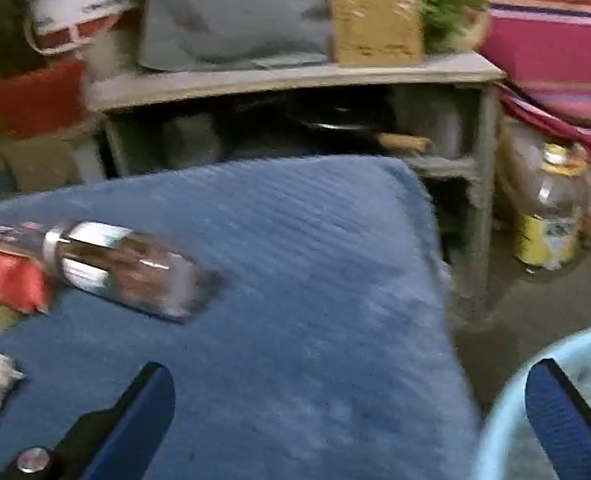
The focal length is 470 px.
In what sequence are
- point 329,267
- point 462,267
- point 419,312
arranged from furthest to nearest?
point 462,267
point 329,267
point 419,312

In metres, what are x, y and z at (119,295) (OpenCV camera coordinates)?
(-0.132, 0.041, 0.334)

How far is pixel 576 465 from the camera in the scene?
0.241 feet

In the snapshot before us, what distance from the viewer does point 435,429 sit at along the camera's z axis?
0.217 metres

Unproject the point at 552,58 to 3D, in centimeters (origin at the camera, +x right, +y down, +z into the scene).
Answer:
(67.2, -48.6, 104.4)

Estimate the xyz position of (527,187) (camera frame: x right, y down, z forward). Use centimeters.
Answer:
(55.8, -12.6, 103.2)

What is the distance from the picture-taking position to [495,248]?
118.8 cm

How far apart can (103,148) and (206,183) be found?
506 millimetres

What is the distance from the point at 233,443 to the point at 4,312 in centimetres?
25.0

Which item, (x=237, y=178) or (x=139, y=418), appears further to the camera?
(x=237, y=178)

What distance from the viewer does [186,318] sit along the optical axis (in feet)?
1.073

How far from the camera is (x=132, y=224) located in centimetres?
45.5

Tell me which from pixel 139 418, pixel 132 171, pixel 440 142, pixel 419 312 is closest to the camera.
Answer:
pixel 139 418

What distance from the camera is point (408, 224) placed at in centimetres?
41.4

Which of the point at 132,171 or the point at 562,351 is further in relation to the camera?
the point at 132,171

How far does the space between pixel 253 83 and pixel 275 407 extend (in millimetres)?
643

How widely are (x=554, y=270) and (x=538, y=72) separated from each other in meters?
0.526

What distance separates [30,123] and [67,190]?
0.430 metres

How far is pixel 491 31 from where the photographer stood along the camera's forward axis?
3.406 ft

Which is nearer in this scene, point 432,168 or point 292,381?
point 292,381

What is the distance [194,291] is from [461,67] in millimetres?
634

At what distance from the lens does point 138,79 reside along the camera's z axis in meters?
0.984

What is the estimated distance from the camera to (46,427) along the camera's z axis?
0.819 feet
